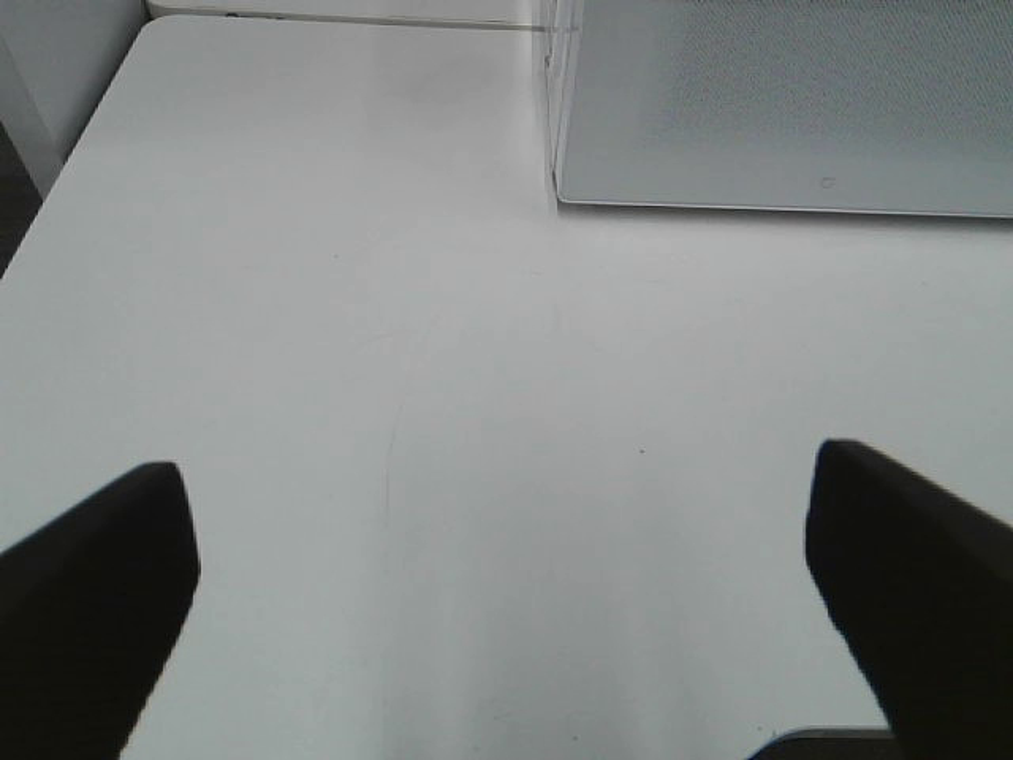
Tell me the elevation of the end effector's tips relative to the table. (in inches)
about 9.7 inches

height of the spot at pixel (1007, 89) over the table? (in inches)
about 4.6 inches

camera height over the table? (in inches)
about 14.2 inches

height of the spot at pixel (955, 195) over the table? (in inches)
about 1.4 inches

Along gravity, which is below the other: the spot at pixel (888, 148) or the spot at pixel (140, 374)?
the spot at pixel (140, 374)

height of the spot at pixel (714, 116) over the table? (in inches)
about 3.5 inches

